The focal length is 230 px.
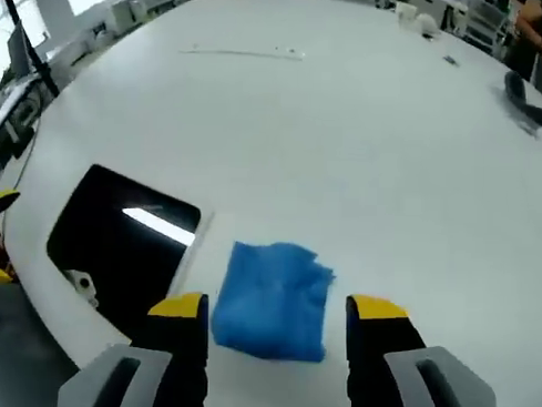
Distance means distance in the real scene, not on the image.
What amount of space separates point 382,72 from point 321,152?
24.7 centimetres

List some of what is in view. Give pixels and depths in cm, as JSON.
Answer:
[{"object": "blue cleaning cloth", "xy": [274, 298], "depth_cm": 17.3}]

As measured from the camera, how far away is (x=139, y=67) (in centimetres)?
42.3

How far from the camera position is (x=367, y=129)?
27.6cm

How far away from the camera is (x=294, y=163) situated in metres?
0.256

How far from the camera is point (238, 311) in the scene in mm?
173

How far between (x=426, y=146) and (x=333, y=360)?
0.917 feet

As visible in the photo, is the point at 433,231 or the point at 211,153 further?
the point at 211,153

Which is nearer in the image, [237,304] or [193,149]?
[237,304]

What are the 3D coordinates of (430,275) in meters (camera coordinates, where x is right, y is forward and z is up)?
(0.159, 0.186, -0.074)

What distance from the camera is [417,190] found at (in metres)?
0.231

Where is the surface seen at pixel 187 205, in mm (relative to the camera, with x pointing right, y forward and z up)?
(-87, 233, -3)

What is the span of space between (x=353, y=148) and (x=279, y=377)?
25.5cm

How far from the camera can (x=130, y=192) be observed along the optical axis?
0.247m

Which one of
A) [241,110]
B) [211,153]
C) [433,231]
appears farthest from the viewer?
[241,110]

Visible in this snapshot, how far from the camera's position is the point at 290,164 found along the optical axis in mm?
256

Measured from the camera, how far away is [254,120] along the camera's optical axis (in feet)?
0.960

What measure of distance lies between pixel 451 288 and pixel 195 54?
23.12 inches
